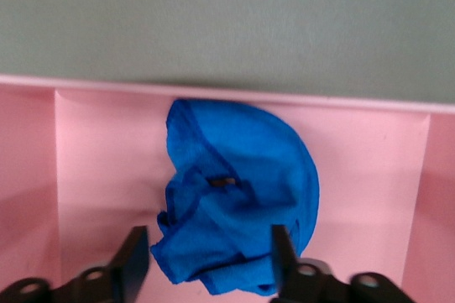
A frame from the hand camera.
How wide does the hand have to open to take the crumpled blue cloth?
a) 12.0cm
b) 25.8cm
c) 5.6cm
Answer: a
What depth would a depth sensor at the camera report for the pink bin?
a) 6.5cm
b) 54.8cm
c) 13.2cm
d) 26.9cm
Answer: d
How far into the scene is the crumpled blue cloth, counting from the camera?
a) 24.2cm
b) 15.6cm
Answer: a
